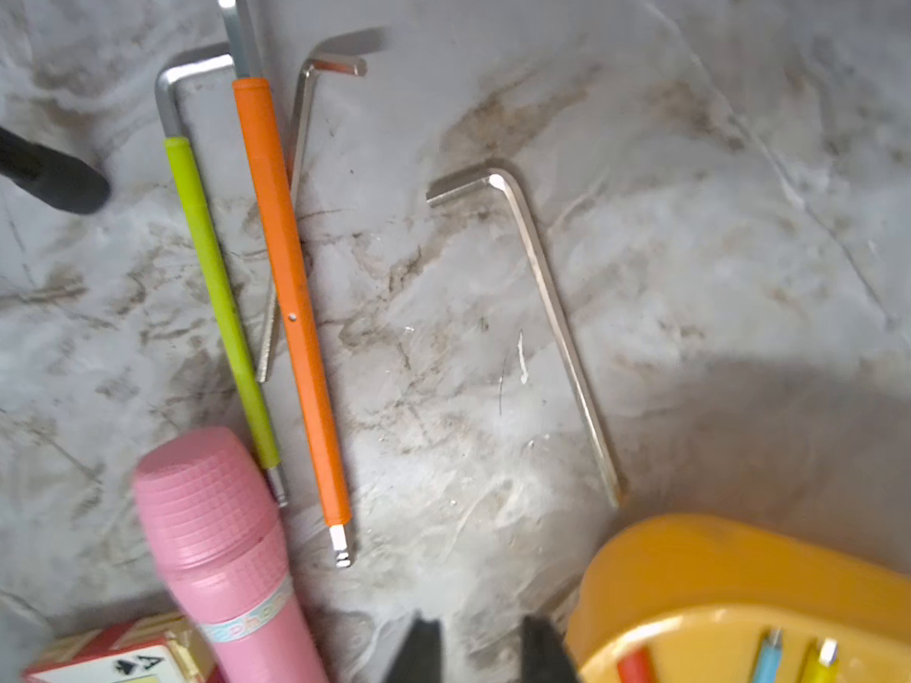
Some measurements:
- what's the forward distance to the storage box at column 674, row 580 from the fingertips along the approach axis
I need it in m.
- 0.047 m
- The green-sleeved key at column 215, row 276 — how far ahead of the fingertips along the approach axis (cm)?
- 12.2 cm
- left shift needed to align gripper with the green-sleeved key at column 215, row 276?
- yes
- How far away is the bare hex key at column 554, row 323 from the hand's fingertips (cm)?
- 11.4 cm
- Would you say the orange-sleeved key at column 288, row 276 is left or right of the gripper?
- left
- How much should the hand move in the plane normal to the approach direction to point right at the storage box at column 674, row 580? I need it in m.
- right: 0.056 m, down: 0.037 m
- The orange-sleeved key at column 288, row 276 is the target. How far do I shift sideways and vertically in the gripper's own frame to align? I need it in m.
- left: 0.071 m, up: 0.028 m
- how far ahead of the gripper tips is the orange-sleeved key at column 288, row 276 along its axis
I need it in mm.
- 113 mm
